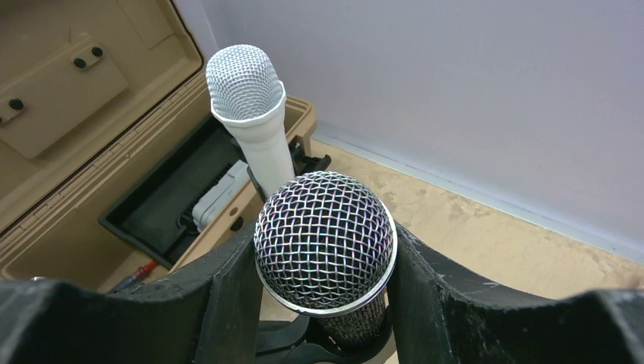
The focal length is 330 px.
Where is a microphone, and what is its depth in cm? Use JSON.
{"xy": [247, 90], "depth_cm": 19.6}
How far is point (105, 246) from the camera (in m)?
0.528
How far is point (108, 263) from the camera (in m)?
0.547
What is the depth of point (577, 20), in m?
0.354
